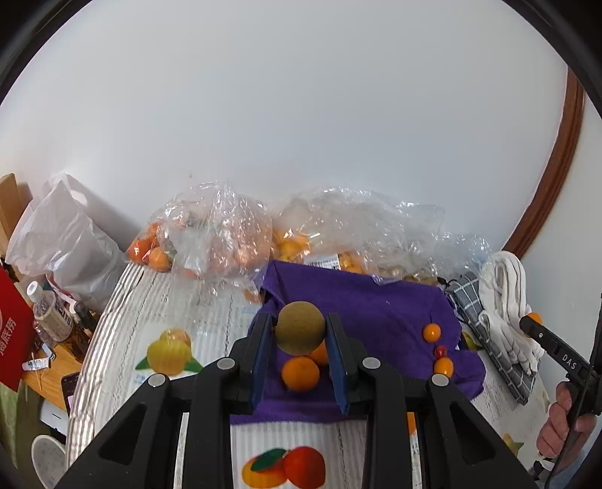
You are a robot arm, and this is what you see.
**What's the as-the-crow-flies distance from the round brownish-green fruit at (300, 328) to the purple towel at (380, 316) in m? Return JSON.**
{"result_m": 0.272}

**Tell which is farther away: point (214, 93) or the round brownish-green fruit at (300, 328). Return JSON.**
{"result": "point (214, 93)"}

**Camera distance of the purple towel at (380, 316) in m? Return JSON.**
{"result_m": 0.342}

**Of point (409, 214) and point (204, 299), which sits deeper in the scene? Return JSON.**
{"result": "point (409, 214)"}

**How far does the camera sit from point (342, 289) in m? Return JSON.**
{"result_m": 0.356}

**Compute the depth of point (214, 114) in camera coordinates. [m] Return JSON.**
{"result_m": 0.283}

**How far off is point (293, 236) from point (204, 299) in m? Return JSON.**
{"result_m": 0.162}

